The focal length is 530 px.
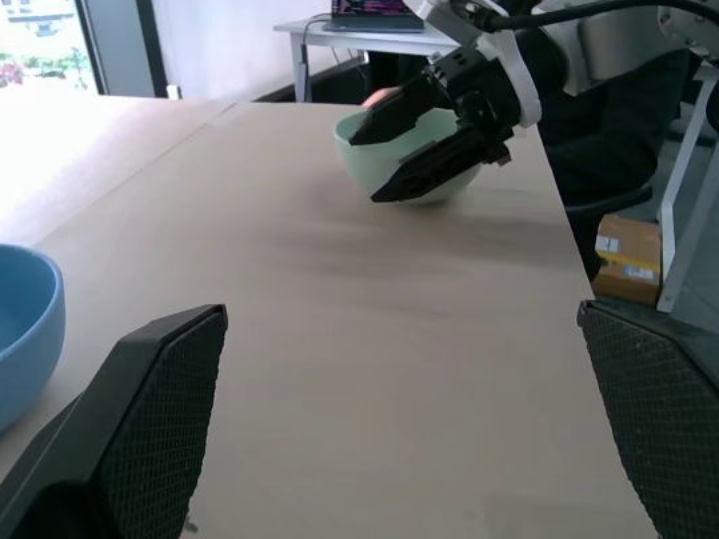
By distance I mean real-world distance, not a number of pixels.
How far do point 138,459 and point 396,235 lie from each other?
1.016 ft

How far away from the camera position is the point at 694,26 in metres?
0.303

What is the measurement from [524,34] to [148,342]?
324 millimetres

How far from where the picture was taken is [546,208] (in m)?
0.394

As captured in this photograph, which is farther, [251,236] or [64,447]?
[251,236]

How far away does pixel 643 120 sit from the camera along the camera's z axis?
2.637 feet

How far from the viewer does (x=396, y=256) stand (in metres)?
0.344

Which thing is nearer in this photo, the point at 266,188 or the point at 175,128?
the point at 266,188

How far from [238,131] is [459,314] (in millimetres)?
403

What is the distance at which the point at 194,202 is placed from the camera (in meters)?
0.431

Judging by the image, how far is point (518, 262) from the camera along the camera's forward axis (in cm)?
33.3

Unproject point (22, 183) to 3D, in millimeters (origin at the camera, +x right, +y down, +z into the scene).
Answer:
(-311, -79, 478)

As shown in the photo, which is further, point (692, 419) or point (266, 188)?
point (266, 188)

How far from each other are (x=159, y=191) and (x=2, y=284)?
19.3 centimetres

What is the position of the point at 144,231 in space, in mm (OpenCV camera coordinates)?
(-159, -28, 389)

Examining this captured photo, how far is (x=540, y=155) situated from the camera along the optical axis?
19.46 inches

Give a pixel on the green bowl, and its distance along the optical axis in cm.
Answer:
[374,162], 39.0 cm

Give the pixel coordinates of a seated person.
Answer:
[596, 118]

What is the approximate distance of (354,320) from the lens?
287mm
